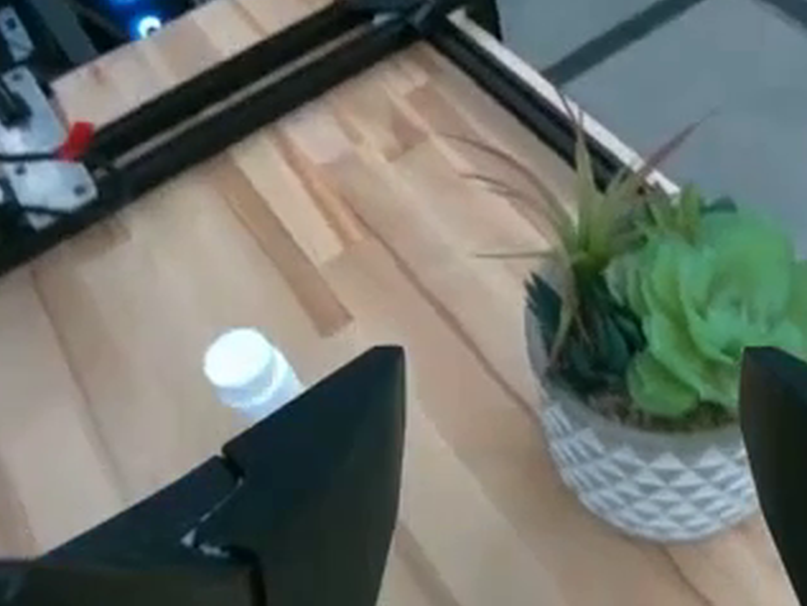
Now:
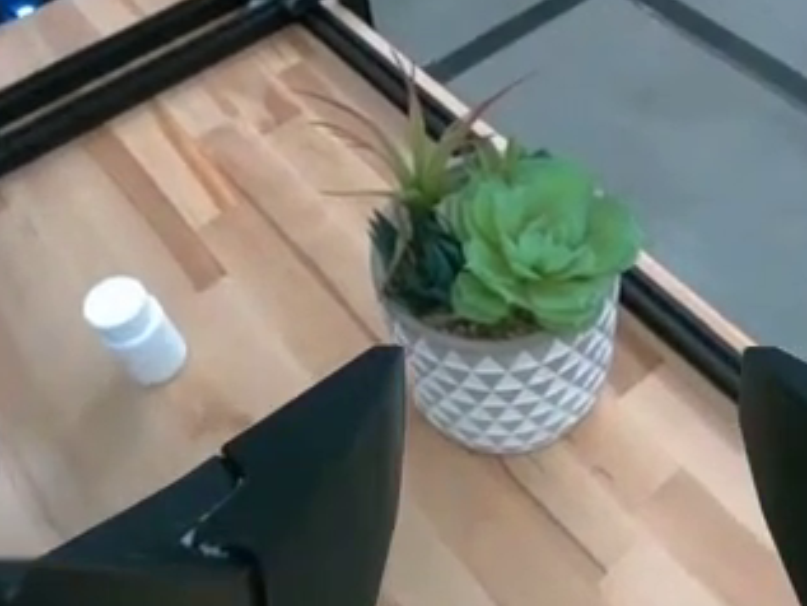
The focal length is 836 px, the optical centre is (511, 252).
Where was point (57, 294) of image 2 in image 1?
[178, 339]
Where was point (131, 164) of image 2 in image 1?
[252, 194]
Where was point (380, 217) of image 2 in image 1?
[538, 281]
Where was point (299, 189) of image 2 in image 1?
[428, 224]
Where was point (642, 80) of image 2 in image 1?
[766, 84]
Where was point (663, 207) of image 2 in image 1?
[790, 221]
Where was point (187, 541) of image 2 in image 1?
on the gripper
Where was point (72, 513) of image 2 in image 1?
hidden
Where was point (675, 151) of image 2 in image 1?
[803, 160]
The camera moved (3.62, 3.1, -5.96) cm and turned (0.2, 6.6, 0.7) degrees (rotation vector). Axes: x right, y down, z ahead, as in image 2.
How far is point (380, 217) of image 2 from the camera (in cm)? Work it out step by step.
Same point in image 1: (538, 281)
Lens distortion: small
Without the rotation = (538, 281) rotated by (-0.2, -6.6, -0.7) degrees = (442, 284)
Parallax in y = 284 − 217 = 67 px
Pixels from centre = 284 − 252 = 32 px
Depth = (focal length × move down − pixels from centre × move ahead) ÷ parallax = (836 × 3.1 − 32 × (-5.96)) ÷ 67 = (2591.6 − (-190.72)) ÷ 67 = 2782.32 ÷ 67 = 41.5 cm
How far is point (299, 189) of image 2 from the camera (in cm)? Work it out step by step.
Same point in image 1: (428, 224)
Lens distortion: small
Without the rotation = (428, 224) rotated by (-0.2, -6.6, -0.7) degrees = (329, 228)
Parallax in y = 228 − 189 = 39 px
Pixels from centre = 228 − 252 = -24 px
Depth = (focal length × move down − pixels from centre × move ahead) ÷ parallax = (836 × 3.1 − (-24) × (-5.96)) ÷ 39 = (2591.6 − 143.04) ÷ 39 = 2448.56 ÷ 39 = 62.8 cm
